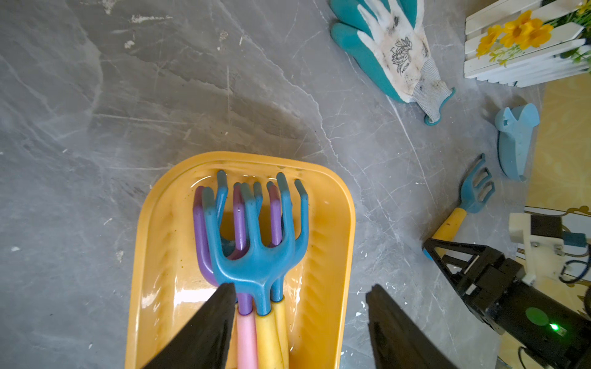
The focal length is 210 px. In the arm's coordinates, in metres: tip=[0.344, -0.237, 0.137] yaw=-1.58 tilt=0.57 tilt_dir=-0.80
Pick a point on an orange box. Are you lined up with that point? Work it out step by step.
Orange box: pixel (171, 290)
Where the gripper would land: (254, 235)
Offset right in the image ≈ -0.068 m
Offset up in the image ≈ -0.052 m
Image right, in the arm's axes = (cos(yaw), sin(yaw)) = (cos(-1.58), sin(-1.58)) = (-0.009, -1.000)
Image up, in the arm's axes = (-sin(yaw), cos(yaw)) = (1.000, -0.009)
Move = offset right · image right + offset up · image up = -0.068 · (-0.009, -1.000) + (-0.052) · (1.000, -0.009) = (-0.051, 0.068) m
Target = tip + move = (0.344, -0.237) + (-0.051, 0.068) = (0.293, -0.169) m
Distance to move = √((-0.051)² + 0.068²) = 0.085 m
Lined up (within 0.02 m)? 0.085 ≥ 0.02, so no
